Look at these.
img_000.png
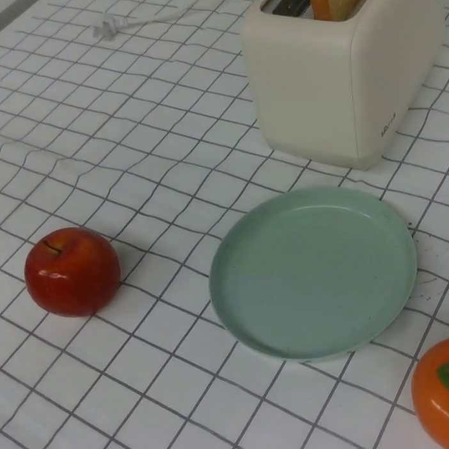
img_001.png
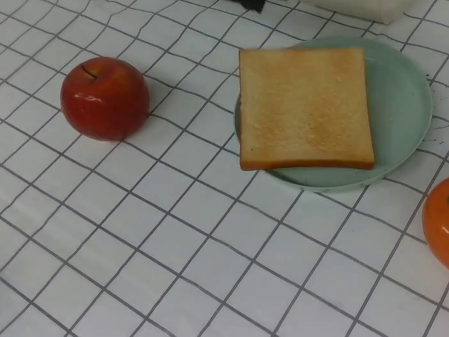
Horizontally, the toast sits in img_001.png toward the right.
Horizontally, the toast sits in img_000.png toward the right.
